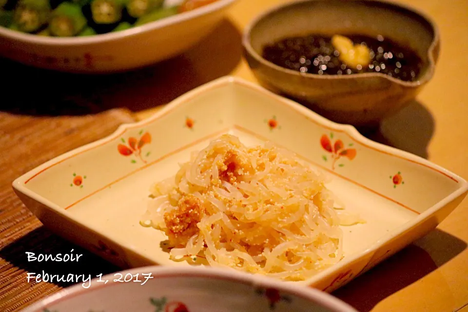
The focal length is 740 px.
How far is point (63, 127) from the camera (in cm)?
39.5
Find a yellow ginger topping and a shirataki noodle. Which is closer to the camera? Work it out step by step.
Yellow ginger topping: pixel (351, 52), depth ≈ 40.2 cm
Shirataki noodle: pixel (249, 211), depth ≈ 31.5 cm
Compare the depths: 31.5 < 40.2
Closer: shirataki noodle
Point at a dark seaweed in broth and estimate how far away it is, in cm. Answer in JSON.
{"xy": [331, 62], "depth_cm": 40.0}
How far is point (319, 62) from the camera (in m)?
0.400
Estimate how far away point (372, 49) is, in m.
0.412
